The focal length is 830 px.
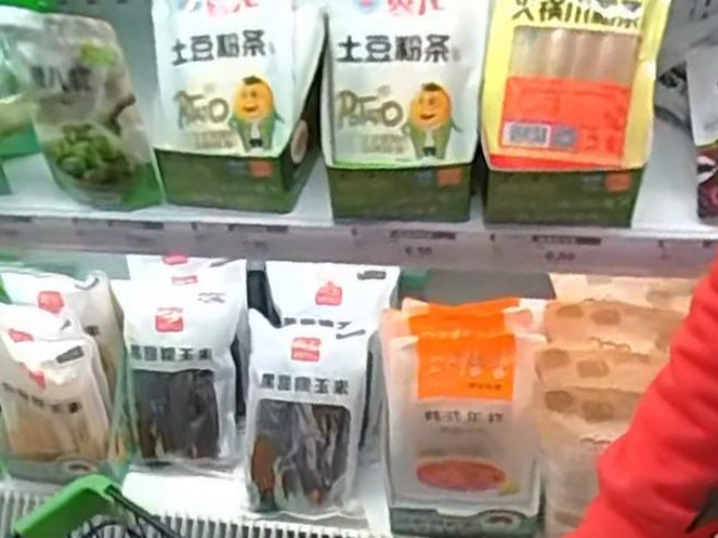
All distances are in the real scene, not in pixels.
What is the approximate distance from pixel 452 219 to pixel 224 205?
0.23 m

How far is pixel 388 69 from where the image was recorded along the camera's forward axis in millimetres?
799

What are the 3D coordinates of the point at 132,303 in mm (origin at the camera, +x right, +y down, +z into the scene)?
(-286, 44, 1030)

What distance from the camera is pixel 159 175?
0.83 m

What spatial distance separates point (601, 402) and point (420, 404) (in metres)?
0.19

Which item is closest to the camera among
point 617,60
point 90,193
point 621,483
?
point 621,483

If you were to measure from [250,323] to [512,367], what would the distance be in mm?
333

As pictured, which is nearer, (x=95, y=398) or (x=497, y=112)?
(x=497, y=112)

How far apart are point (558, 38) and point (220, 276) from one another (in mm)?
474

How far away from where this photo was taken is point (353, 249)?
826 millimetres

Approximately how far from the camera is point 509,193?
2.484 feet

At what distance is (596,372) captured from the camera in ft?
2.82

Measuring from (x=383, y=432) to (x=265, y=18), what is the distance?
47.4 cm

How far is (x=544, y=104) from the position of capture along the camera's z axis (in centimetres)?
75.8

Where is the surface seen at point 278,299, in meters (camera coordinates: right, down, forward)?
(-0.100, 0.038, 1.025)

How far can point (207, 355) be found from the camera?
3.331 feet

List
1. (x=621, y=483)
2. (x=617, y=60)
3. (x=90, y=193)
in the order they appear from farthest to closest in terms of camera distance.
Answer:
(x=90, y=193) > (x=617, y=60) > (x=621, y=483)

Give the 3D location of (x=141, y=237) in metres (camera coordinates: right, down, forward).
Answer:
(-0.229, -0.033, 0.862)

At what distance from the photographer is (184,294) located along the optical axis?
101.1 centimetres

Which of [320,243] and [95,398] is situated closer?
[320,243]

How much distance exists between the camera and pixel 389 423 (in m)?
0.94

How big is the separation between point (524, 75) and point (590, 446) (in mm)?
365

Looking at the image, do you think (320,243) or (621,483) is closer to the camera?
(621,483)
